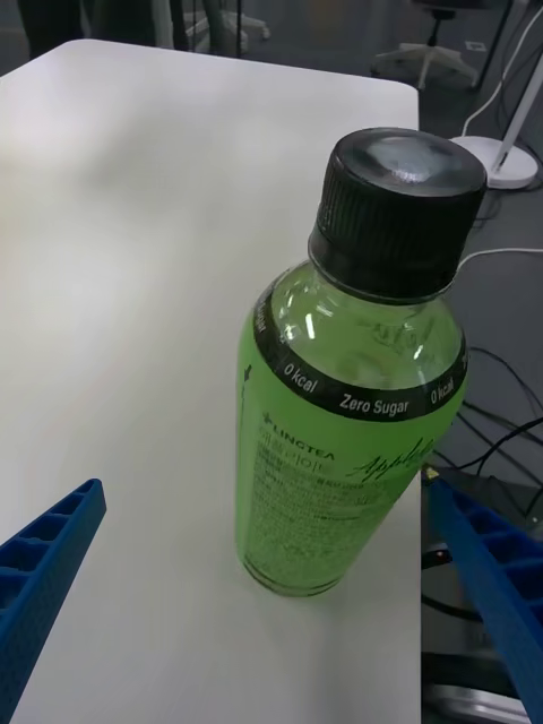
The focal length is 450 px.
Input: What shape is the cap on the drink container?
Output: The cap is a short cylinder with a round, flat top.
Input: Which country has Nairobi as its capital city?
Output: Kenya
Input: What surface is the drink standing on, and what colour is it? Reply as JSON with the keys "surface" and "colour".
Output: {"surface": "table", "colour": "white"}
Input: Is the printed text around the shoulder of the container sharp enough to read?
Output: Yes, it is readable
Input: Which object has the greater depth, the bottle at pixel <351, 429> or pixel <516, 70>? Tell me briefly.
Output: Pixel <516, 70> is the farther one.
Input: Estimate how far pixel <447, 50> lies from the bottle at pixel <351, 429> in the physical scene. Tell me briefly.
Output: Just about 367.7 cm.
